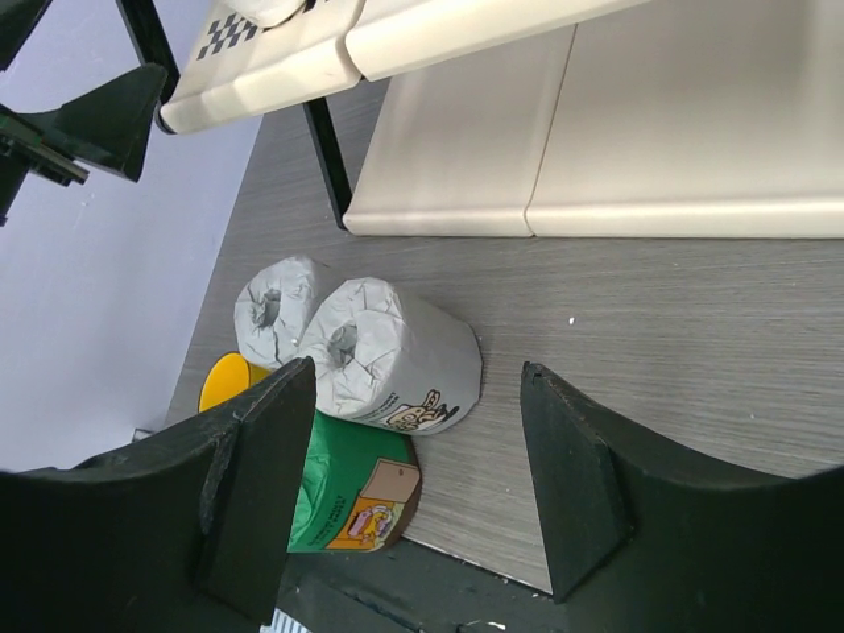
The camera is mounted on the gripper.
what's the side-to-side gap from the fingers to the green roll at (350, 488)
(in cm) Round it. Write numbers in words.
Five centimetres to the left.
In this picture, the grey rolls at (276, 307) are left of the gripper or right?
Left.
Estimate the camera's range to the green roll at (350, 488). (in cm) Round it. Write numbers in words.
Thirty-six centimetres.
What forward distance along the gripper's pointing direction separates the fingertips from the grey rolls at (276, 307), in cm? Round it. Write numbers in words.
Twenty-one centimetres.
